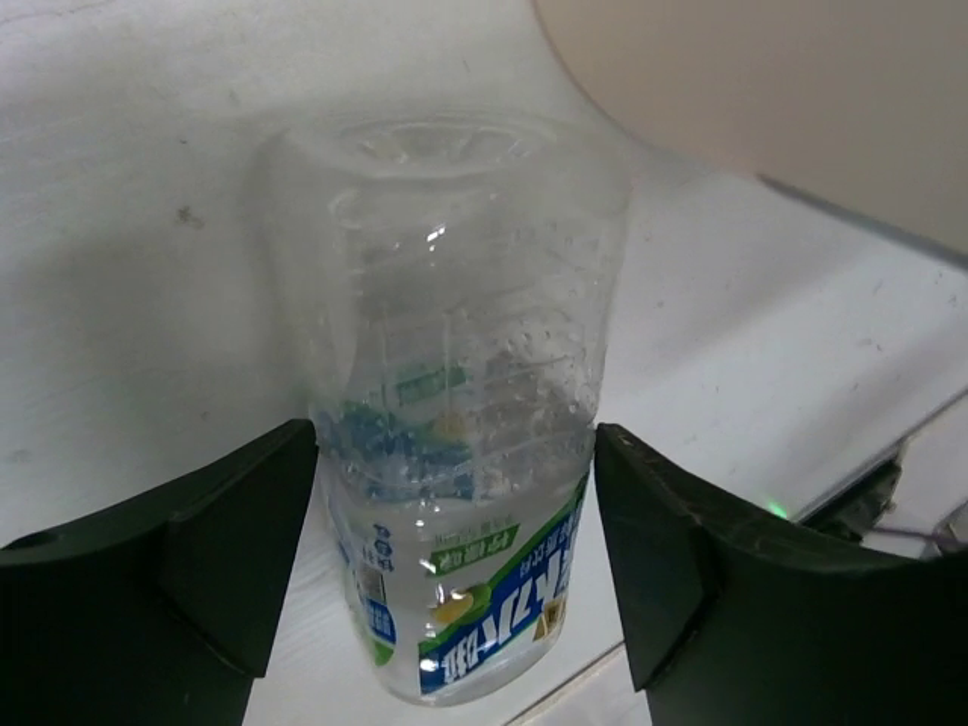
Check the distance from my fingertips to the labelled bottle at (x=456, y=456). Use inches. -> 0.8 inches
